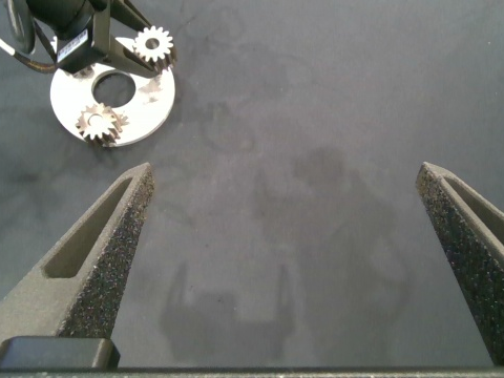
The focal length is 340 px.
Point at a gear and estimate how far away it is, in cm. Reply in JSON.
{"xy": [154, 46], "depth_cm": 36.1}
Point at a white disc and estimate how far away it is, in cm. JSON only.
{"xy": [147, 109], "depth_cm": 39.1}
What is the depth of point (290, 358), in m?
0.346
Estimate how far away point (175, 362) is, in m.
0.335
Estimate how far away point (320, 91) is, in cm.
42.7
